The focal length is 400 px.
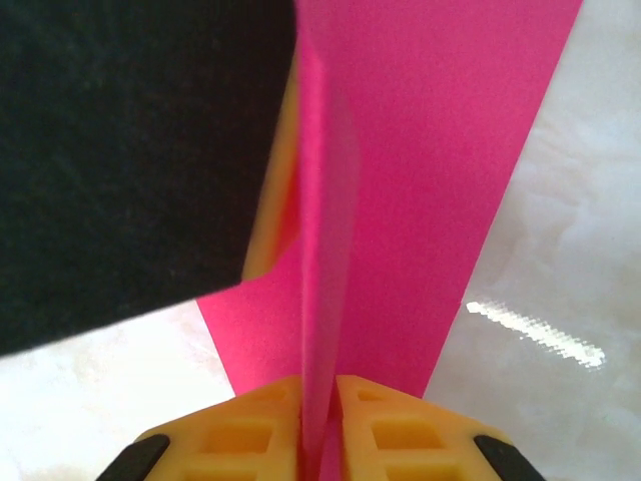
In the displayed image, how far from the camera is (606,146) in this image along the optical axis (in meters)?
0.095

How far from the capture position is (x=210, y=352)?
114 mm

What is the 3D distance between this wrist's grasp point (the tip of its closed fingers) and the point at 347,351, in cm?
1.4

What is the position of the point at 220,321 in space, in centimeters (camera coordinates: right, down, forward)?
(-2.9, 2.2, 11.3)

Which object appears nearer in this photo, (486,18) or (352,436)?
(352,436)

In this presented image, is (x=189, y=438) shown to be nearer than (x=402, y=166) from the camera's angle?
Yes

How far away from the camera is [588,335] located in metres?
0.096

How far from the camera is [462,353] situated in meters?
0.101

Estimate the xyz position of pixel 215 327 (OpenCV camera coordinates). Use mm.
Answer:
(-30, 24, 113)

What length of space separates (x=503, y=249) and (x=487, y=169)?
0.020m

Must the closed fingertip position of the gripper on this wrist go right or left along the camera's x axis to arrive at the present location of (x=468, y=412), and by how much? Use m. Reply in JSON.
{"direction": "right", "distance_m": 0.037}

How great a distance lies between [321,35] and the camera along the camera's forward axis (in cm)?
10.6

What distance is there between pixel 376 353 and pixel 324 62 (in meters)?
0.078

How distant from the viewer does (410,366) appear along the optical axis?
0.335 ft

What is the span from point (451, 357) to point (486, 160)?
51mm

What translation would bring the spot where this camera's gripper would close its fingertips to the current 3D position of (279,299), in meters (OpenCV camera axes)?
(-0.012, -0.020, 0.016)

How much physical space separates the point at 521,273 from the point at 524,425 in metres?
0.039

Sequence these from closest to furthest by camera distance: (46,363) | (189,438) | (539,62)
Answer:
(189,438), (539,62), (46,363)

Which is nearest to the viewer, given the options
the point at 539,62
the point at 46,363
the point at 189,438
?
the point at 189,438

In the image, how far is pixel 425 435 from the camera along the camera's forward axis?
0.069 m

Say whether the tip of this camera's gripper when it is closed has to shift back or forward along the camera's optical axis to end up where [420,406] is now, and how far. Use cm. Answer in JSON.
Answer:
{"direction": "back", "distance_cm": 2.0}

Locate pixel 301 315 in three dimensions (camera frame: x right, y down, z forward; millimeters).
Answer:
(-5, 19, 107)

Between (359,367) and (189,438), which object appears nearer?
(189,438)

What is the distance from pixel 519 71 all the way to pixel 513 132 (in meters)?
0.015

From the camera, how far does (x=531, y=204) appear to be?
9.8cm

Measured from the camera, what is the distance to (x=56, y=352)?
0.123m

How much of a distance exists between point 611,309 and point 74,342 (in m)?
0.151
